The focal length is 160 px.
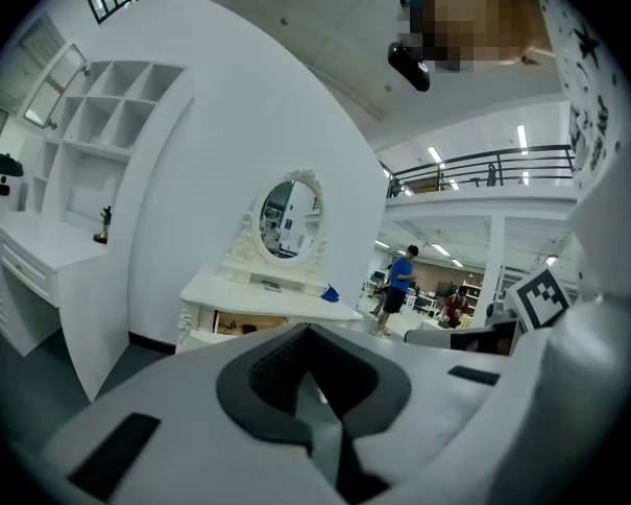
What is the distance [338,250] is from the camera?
1.300m

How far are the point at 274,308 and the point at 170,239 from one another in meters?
0.776

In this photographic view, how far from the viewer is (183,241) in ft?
2.588

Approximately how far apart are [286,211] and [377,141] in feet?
18.609

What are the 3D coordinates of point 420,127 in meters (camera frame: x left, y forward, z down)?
(-3.094, 3.356, -3.560)

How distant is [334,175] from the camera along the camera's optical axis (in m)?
1.190

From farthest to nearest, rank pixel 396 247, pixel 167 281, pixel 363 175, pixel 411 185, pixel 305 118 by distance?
pixel 396 247
pixel 411 185
pixel 363 175
pixel 305 118
pixel 167 281

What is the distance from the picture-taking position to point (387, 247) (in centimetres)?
554.8

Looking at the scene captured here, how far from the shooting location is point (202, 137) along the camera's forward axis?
28.81 inches

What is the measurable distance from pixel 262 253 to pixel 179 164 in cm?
79.4

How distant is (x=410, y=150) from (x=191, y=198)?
21.068 ft

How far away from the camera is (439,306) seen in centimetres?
590.3

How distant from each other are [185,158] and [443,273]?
28.217ft

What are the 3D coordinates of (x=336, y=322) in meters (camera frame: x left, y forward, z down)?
(-0.119, 0.847, 0.397)

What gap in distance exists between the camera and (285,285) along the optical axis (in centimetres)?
107.9

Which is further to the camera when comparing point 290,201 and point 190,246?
point 290,201

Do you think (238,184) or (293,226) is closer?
(238,184)

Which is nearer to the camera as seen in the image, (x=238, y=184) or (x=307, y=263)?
(x=238, y=184)

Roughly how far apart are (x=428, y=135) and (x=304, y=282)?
577.8 centimetres

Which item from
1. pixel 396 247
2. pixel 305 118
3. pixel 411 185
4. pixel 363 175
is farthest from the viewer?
pixel 396 247

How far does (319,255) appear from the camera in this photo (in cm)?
120.5

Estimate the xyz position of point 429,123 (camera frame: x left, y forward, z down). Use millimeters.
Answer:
(-3220, 3100, -3543)

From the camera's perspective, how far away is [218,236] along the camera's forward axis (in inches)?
34.81
